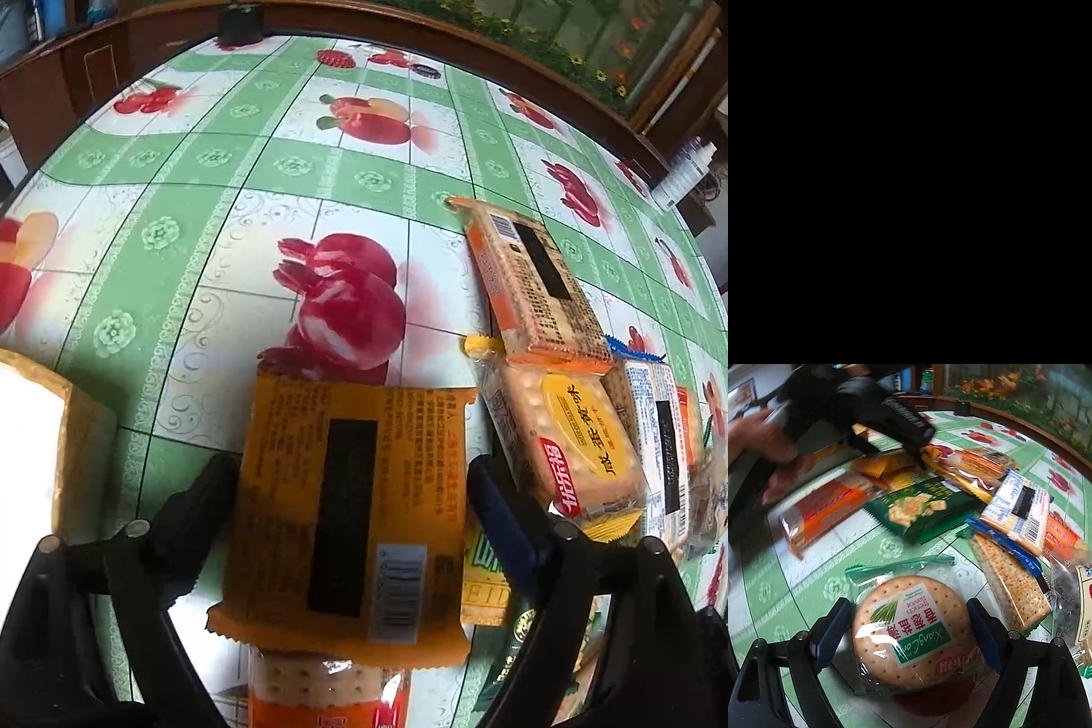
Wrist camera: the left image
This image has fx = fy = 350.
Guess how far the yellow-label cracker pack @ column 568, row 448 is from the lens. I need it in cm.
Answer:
About 11.2 cm
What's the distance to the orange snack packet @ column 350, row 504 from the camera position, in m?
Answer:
About 0.094 m
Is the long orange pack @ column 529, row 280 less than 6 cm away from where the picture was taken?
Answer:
No
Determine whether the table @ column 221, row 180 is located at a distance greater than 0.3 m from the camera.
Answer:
No
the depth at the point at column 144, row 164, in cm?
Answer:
About 15.8 cm
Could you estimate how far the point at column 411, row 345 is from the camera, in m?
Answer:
About 0.150 m
